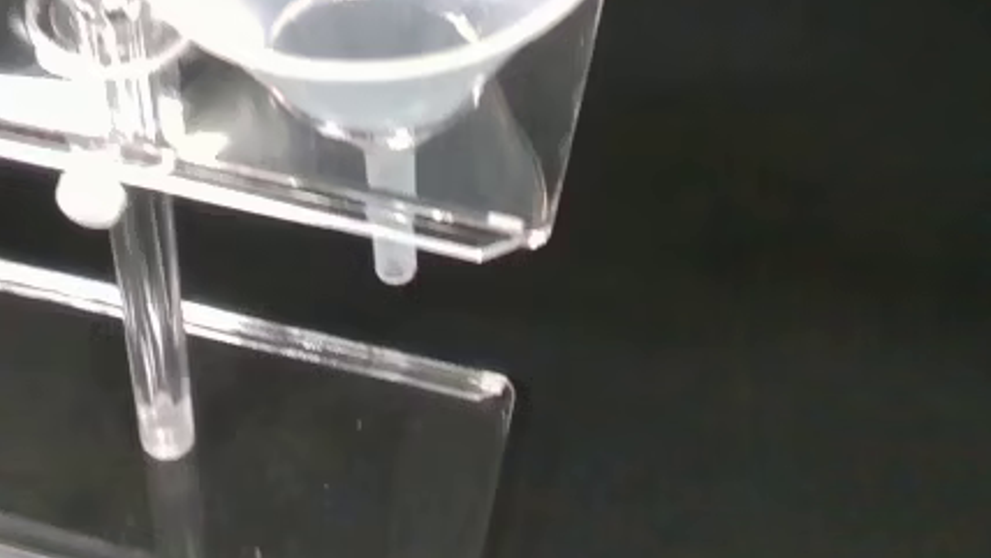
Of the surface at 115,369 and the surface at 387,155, the surface at 115,369 is lower.
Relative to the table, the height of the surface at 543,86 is 0.184 meters.
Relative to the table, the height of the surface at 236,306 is 0.000 meters.
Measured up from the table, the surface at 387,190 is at 0.182 meters.
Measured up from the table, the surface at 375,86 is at 0.214 meters.
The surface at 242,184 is 0.180 meters above the table.
